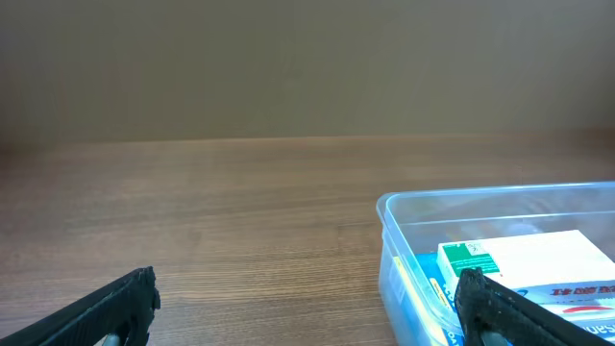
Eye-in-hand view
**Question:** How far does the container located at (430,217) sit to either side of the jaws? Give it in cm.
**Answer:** Just about 11.4 centimeters right.

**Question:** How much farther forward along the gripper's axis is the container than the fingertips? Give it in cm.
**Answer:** Something like 17.4 centimeters.

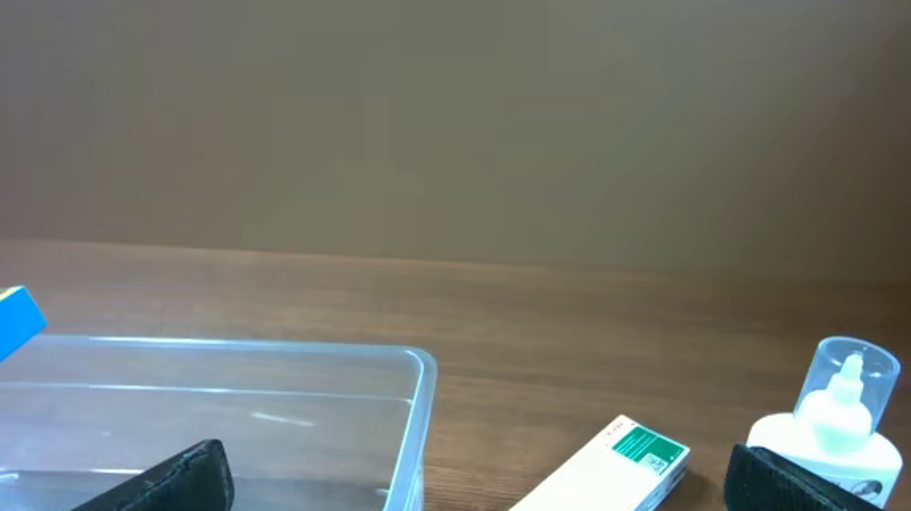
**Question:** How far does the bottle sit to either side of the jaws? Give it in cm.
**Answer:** Just about 14.4 centimeters right.

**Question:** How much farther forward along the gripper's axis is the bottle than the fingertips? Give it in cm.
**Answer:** Something like 10.3 centimeters.

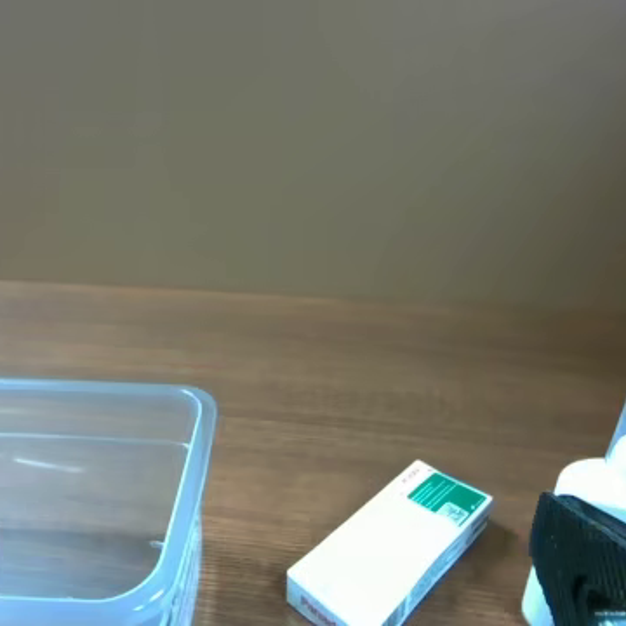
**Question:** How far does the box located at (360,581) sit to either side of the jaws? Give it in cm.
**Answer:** Just about 4.0 centimeters right.

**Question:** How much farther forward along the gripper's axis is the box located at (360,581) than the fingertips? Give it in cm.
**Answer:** Something like 12.2 centimeters.

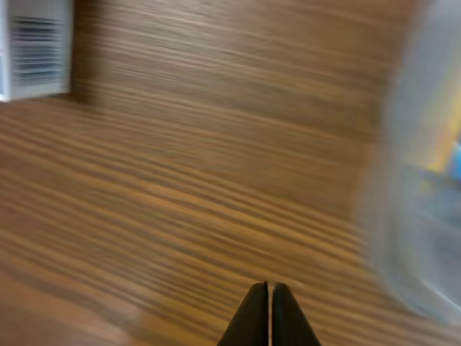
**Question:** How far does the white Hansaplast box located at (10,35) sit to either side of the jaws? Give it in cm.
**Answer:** Just about 10.4 centimeters left.

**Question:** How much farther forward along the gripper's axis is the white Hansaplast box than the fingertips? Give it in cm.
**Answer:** Something like 7.1 centimeters.

